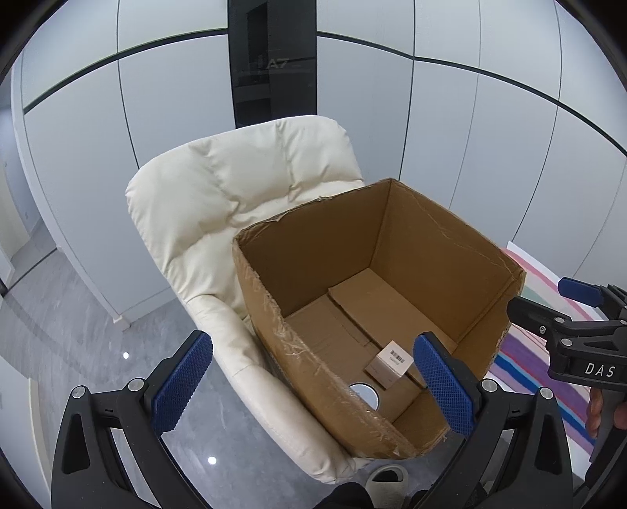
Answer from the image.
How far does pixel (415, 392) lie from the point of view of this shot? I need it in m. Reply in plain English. Its depth is about 0.325 metres.
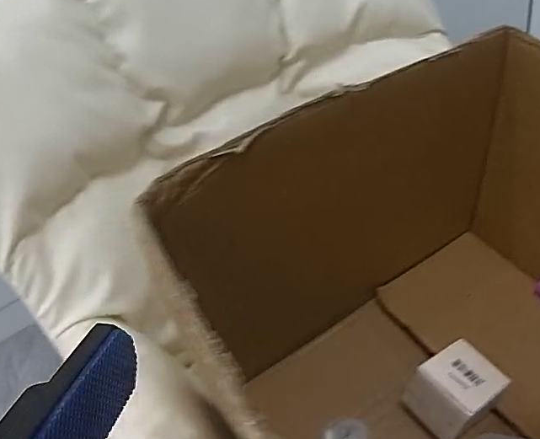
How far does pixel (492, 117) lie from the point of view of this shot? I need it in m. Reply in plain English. Its depth is about 0.383 metres.
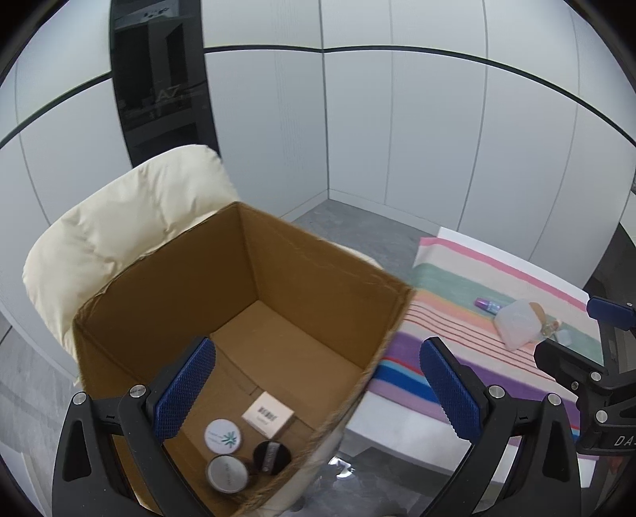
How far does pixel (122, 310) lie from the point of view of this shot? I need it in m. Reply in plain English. Its depth is about 0.238 metres.
